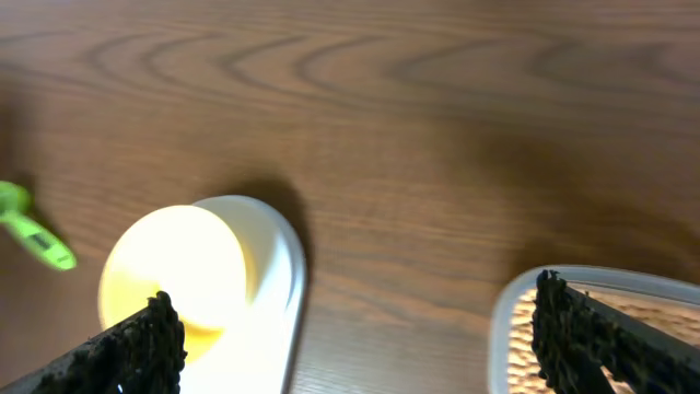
Question: What's the distance from the claw tips to the green spoon?
Answer: 44.4 cm

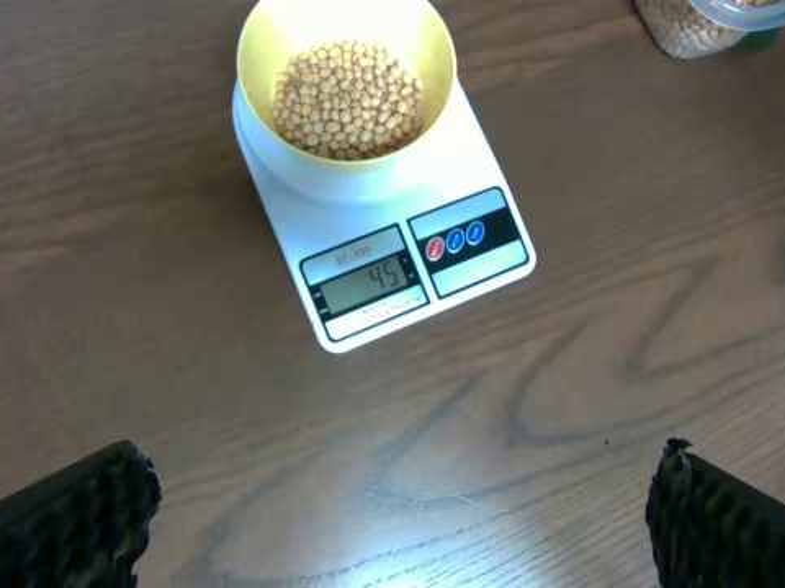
Question: What's the distance from the claw tips to the display?
Answer: 24.2 cm

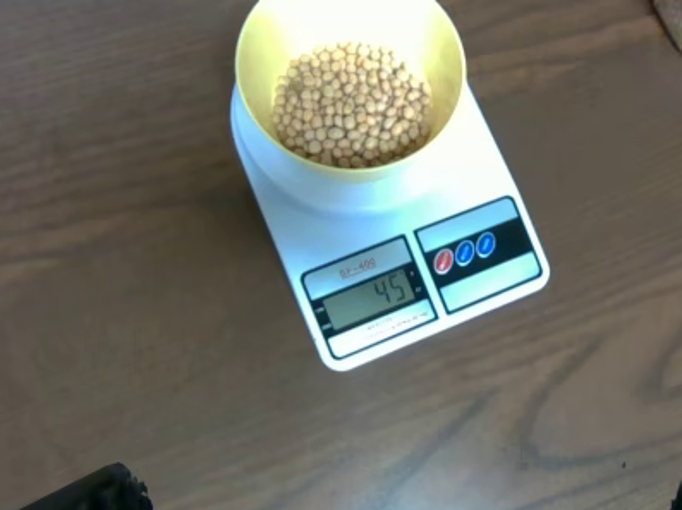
Question: What's the distance from the claw tips to the pale yellow bowl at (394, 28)?
Answer: 30.0 cm

